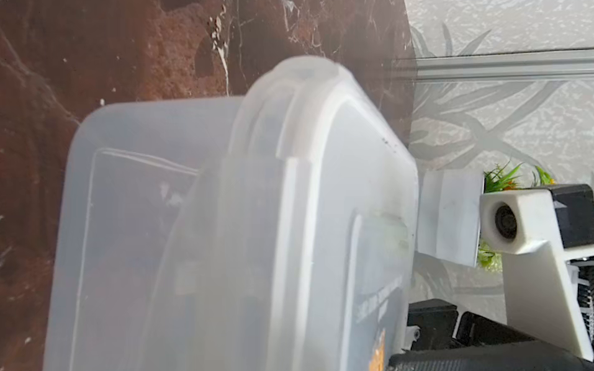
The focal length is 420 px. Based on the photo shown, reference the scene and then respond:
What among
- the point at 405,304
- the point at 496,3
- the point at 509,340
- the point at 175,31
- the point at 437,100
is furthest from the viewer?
the point at 437,100

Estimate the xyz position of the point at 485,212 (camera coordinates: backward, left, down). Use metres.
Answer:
(-0.265, -0.109, 0.015)

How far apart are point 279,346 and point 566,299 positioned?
20.9 cm

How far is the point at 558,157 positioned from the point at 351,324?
2.447 feet

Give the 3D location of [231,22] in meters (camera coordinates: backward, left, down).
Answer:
(-0.197, 0.032, -0.072)

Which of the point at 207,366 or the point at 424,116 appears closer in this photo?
the point at 207,366

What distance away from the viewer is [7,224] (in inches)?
3.96

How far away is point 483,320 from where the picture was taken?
0.851ft

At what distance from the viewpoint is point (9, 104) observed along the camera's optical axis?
0.099m

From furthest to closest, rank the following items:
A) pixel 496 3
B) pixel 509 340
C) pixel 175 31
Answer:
pixel 496 3 > pixel 509 340 > pixel 175 31

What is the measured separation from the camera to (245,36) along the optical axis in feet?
0.690

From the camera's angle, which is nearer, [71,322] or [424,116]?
[71,322]

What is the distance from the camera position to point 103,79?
0.417 feet

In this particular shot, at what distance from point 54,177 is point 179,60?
0.070m

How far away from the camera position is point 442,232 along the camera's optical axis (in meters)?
0.586

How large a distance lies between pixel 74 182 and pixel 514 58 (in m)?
0.814

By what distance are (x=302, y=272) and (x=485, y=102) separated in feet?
2.662

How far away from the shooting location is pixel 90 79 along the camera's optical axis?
0.402 feet

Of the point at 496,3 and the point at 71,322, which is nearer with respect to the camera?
the point at 71,322

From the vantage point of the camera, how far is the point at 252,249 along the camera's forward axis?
78mm

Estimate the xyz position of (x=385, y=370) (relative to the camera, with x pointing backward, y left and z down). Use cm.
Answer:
(-19.8, -3.9, 8.0)

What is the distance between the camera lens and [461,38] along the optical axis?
0.760 metres
